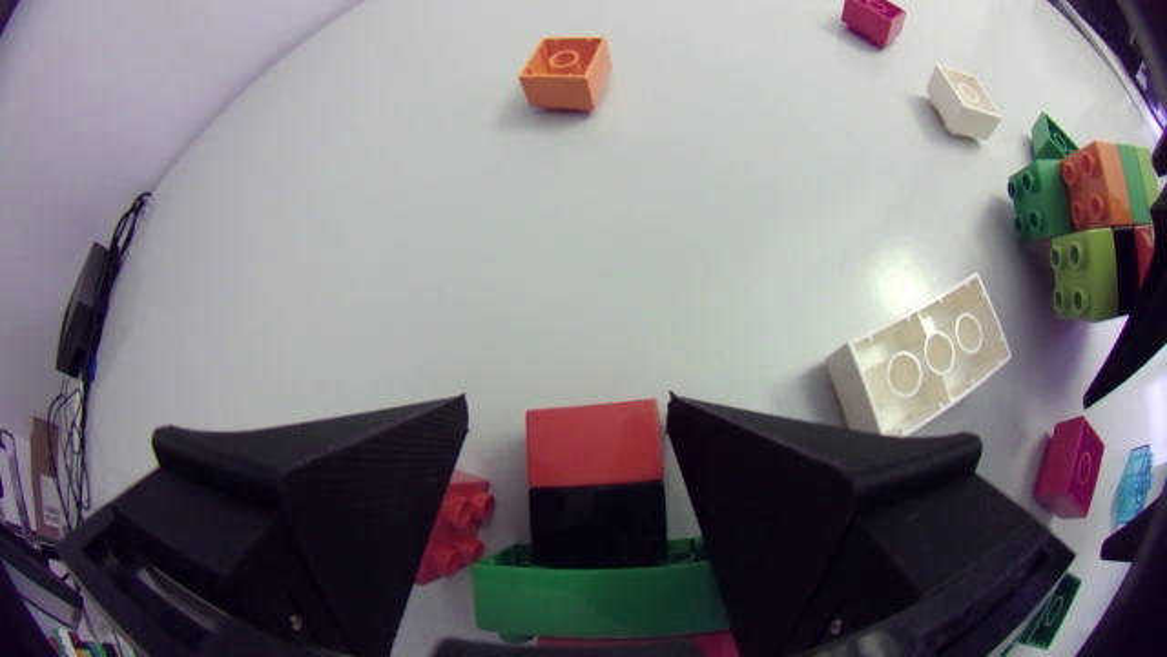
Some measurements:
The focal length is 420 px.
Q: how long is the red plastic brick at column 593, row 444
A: 3.3 cm.
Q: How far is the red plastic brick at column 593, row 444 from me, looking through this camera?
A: 9.6 cm.
